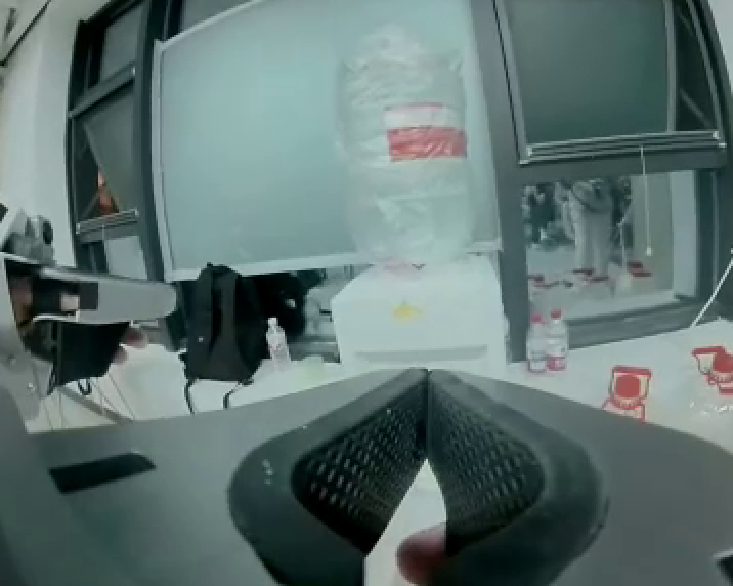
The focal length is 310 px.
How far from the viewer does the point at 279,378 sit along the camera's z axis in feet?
4.18

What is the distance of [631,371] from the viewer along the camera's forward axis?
624mm

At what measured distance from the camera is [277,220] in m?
1.31

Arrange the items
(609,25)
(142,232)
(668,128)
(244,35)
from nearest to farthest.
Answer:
(609,25)
(668,128)
(244,35)
(142,232)

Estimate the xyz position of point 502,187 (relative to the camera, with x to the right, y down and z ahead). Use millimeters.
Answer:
(448, -340, 915)

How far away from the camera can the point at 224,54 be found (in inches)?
45.76

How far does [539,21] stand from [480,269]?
3.348 ft

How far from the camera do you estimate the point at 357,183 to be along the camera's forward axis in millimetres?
546

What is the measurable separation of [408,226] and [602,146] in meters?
0.82

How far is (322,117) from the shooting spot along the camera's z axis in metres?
1.11

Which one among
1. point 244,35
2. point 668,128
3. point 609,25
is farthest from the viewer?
point 244,35

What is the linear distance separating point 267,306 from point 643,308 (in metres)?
1.67

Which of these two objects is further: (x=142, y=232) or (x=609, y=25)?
(x=142, y=232)

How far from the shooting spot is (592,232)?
1014 mm

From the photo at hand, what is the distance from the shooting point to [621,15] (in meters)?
0.61

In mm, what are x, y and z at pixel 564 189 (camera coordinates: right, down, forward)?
(755, -373, 986)

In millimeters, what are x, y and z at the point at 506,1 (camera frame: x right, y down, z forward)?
(473, -1039, 723)

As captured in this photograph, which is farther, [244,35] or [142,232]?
[142,232]

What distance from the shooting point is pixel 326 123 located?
1.11 metres

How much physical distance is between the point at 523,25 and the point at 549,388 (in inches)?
50.35

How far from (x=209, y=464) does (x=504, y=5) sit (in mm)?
1300

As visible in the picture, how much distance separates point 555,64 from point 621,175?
1.572 feet

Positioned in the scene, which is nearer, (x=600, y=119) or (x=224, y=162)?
(x=600, y=119)
